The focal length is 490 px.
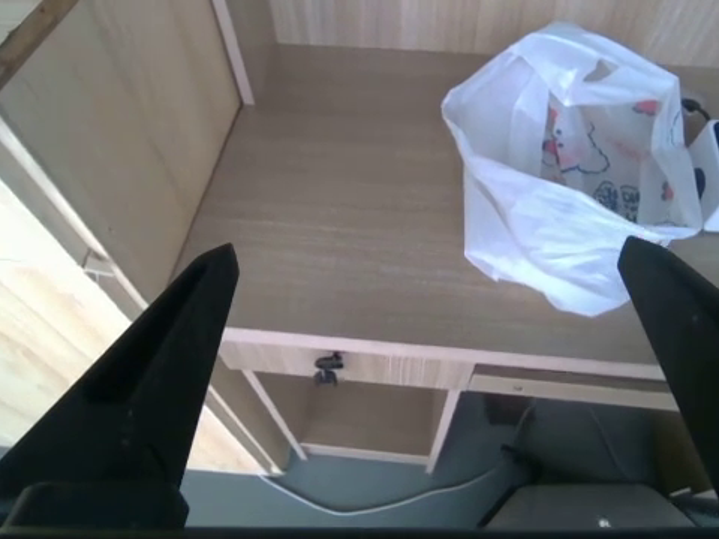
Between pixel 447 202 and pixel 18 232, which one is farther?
pixel 447 202

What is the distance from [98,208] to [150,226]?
3.09 inches

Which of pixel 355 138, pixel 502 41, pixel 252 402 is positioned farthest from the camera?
pixel 252 402

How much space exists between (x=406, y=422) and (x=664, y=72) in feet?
2.394

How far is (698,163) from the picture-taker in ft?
1.742

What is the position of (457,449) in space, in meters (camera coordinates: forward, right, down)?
(1.052, 0.207, 0.384)

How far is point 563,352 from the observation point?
0.444m

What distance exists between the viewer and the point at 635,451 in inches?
40.50

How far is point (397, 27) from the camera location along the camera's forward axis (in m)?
0.689

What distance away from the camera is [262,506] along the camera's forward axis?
1008 mm

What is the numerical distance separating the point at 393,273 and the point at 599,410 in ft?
2.727

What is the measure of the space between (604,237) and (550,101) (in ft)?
0.761

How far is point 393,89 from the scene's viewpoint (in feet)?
2.202

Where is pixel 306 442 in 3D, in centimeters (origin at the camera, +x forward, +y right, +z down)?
(97.1, -10.3, 33.6)

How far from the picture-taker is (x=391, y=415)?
3.273 feet

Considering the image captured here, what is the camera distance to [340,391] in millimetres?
1032

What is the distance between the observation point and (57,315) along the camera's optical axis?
0.459m

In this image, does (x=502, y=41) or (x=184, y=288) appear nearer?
(x=184, y=288)

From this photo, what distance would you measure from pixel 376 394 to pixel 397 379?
1.557 ft

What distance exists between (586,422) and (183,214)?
950 millimetres

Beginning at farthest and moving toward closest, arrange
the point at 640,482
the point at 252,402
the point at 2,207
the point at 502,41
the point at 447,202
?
the point at 640,482
the point at 252,402
the point at 502,41
the point at 447,202
the point at 2,207

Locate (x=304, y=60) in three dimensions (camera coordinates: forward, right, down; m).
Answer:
(0.712, -0.077, -0.291)

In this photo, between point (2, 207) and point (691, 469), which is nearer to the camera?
point (2, 207)
